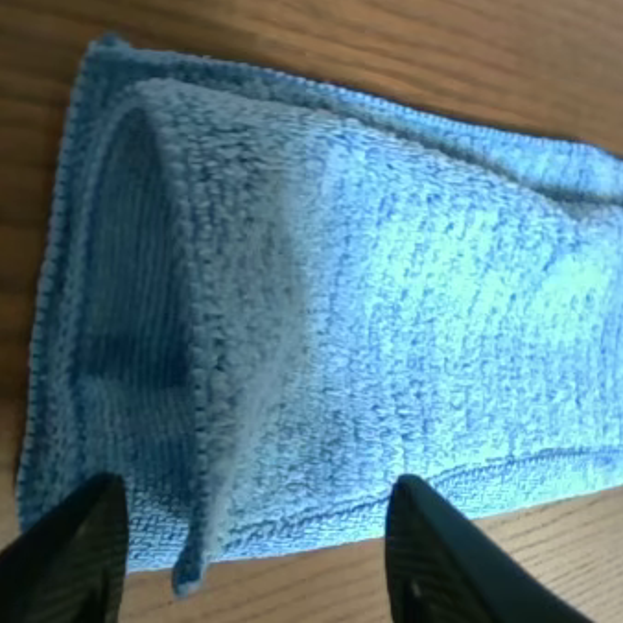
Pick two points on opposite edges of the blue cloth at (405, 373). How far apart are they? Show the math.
True size ≈ 11.6 cm
Edges: (370, 537), (459, 124)
Size in the image = √((459 - 370)² + (537 - 124)²) = 422 px
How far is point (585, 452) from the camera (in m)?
0.21
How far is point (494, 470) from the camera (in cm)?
18.1
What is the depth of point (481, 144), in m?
0.17
